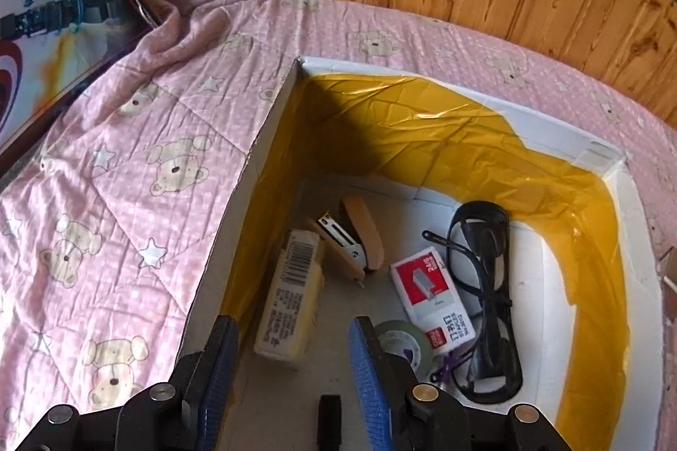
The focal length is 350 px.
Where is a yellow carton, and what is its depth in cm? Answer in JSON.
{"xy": [292, 296], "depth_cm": 18.6}
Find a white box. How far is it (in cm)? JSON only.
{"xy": [573, 137], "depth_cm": 15.5}
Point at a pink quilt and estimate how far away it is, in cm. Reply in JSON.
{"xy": [79, 222], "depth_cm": 27.2}
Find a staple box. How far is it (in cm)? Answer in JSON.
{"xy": [434, 299], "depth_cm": 21.5}
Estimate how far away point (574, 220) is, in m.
0.199
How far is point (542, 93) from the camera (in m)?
0.324
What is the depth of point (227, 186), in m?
0.282
